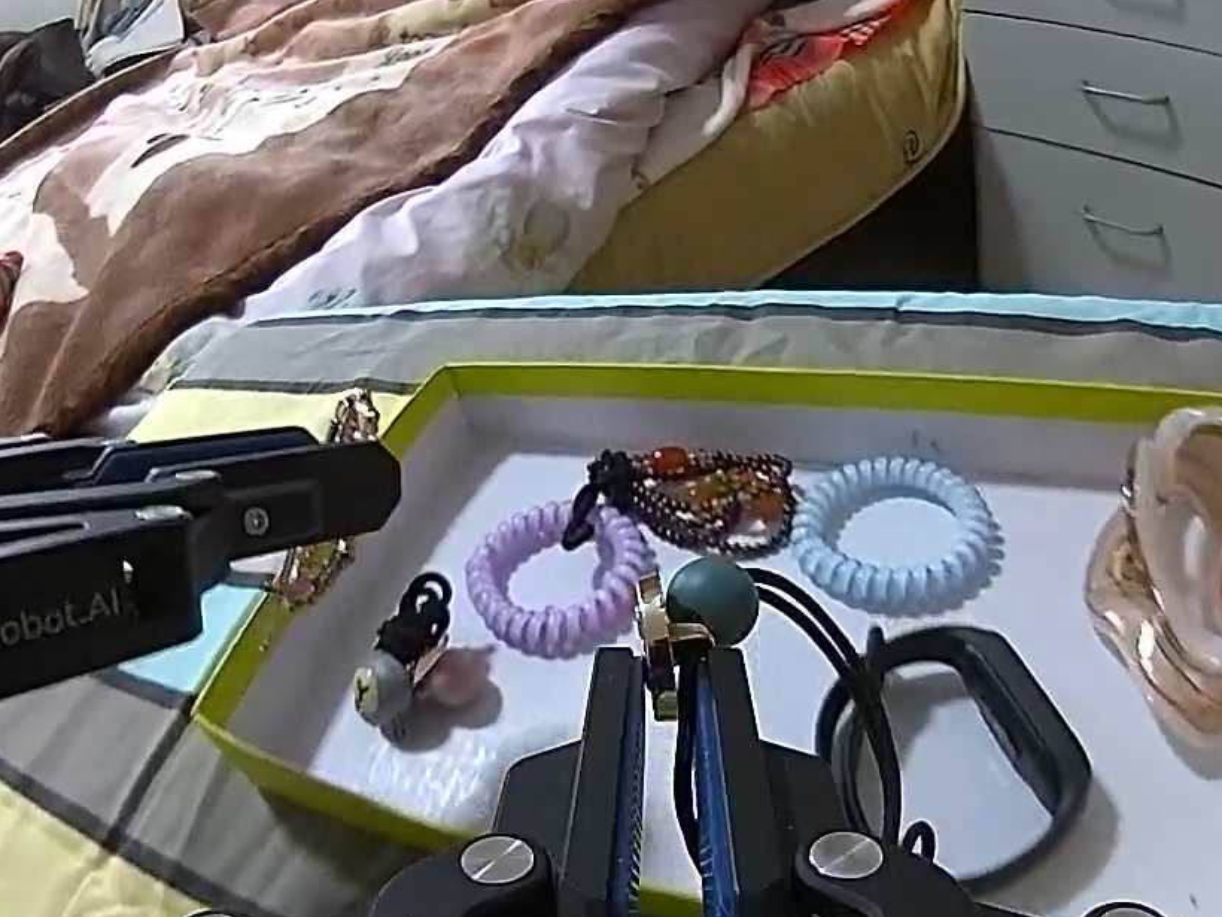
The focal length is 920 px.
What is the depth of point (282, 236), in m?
0.639
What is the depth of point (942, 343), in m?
0.308
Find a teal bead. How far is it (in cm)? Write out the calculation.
Location: (714, 600)
Edges: (675, 573), (756, 623)
Apparent span = sqrt((756 - 675)^2 + (623 - 573)^2) = 95 px
Physical span ≈ 1.4 cm
Depth = focal length * physical span / apparent span = 920 * 1.4 / 95 = 13.6 cm
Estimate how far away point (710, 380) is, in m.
0.273
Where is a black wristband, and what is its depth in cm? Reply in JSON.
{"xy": [979, 731], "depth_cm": 19.7}
